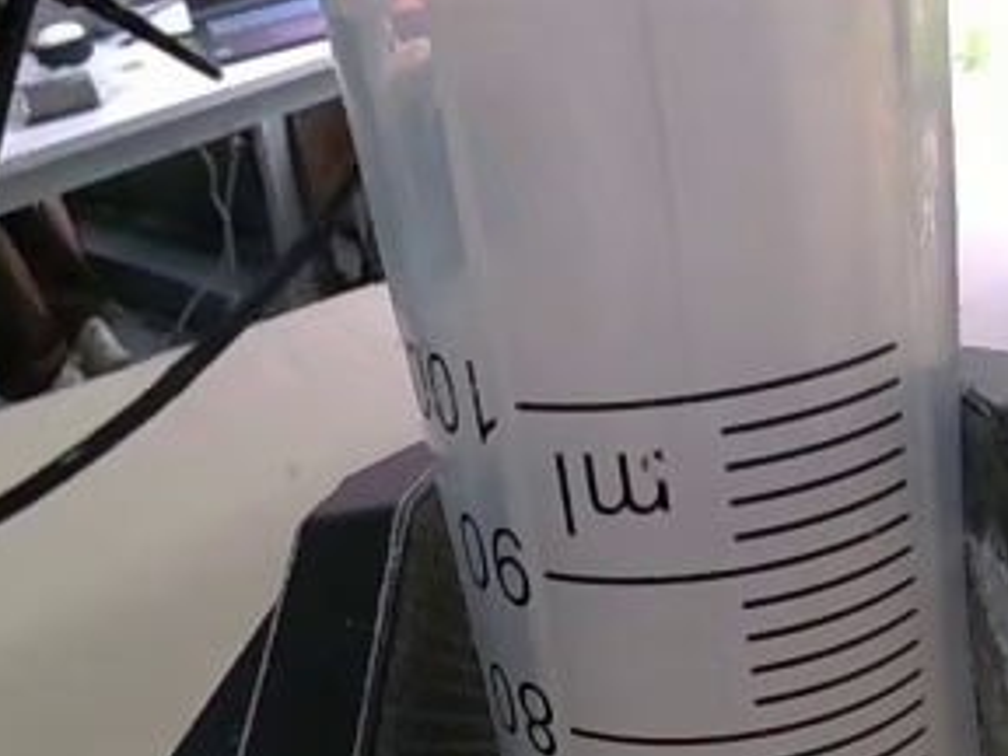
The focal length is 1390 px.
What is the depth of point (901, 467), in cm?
7.9
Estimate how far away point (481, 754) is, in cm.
8.3
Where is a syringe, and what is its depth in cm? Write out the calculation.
Pixel: (670, 565)
Opposite edges: (401, 316), (953, 288)
Size in pixels = √((953 − 401)² + (316 − 288)²) = 553 px
Actual size ≈ 3.2 cm
Distance from the camera = focal length × actual size / size in pixels = 1390 × 3.2 / 553 = 8.0 cm
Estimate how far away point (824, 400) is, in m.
0.075
